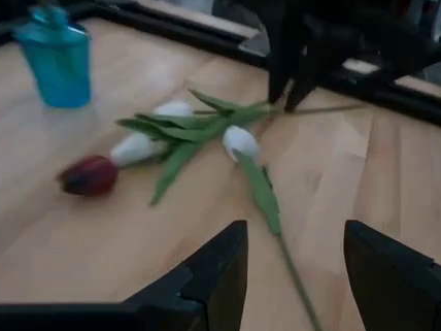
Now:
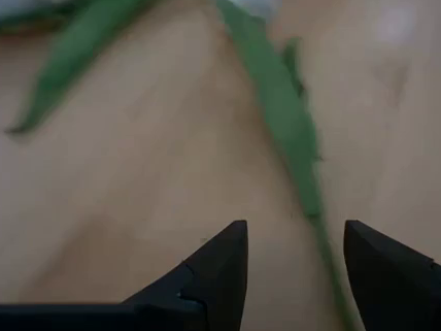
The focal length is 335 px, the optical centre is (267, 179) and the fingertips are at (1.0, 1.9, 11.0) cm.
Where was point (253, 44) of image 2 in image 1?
[248, 167]
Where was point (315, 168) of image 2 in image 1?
[278, 216]
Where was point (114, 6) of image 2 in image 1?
[185, 150]
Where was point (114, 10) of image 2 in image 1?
[185, 152]
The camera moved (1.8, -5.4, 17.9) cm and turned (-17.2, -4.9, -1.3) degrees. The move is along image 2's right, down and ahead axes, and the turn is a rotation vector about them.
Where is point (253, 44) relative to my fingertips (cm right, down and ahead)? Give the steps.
Same point in image 1: (248, 167)
Lens distortion: small
Without the rotation = (248, 167) rotated by (17.2, 4.9, 1.3) degrees = (278, 62)
Shift in x = 278 - 253 = 25 px
Pixels from centre = 278 - 267 = 11 px
Depth = (focal length * move right - pixels from centre * move ahead) / shift = (335 * 1.8 - 11 * 17.9) / 25 = (603 - 196.9) / 25 = 406.1 / 25 = 16.2 cm
Right of the camera = (x - centre x) * depth / focal length = (253 - 267) * 16.2 / 335 = -0.7 cm
Down from the camera = (y - centre y) * depth / focal length = (44 - 179) * 16.2 / 335 = -6.5 cm
Offset = (right, down, depth) - fingertips = (-0.7, -6.5, 16.2) - (1.0, 1.9, 11.0) = (-1.7, -8.4, 5.2) cm
Between the fingers? no
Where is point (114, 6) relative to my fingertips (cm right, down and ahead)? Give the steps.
Same point in image 1: (185, 150)
Lens distortion: small
Without the rotation = (185, 150) rotated by (17.2, 4.9, 1.3) degrees = (212, 42)
Shift in x = 212 - 114 = 98 px
Pixels from centre = 212 - 267 = -55 px
Depth = (focal length * move right - pixels from centre * move ahead) / shift = (335 * 1.8 - (-55) * 17.9) / 98 = (603 - (-984.5)) / 98 = 1587.5 / 98 = 16.2 cm
Right of the camera ~ -7.5 cm
Down from the camera ~ -8.5 cm
Offset = (right, down, depth) - fingertips = (-7.5, -8.5, 16.2) - (1.0, 1.9, 11.0) = (-8.5, -10.4, 5.2) cm
Between the fingers? no
